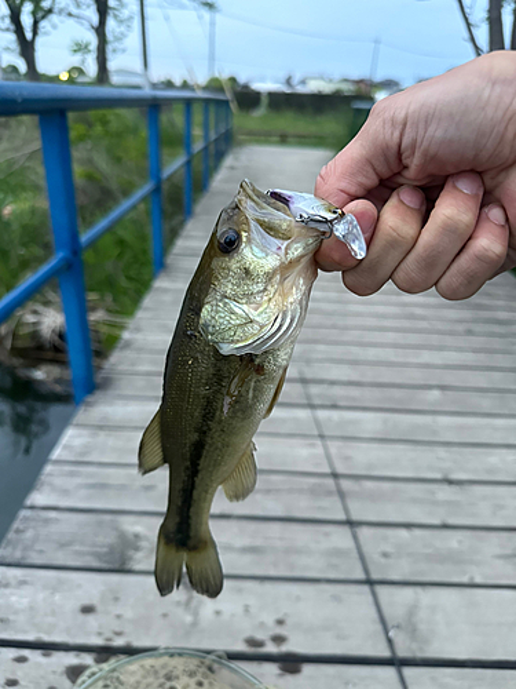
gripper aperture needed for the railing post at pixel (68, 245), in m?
0.07m
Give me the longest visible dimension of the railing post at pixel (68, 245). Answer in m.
0.95m
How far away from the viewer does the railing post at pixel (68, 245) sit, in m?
2.51m
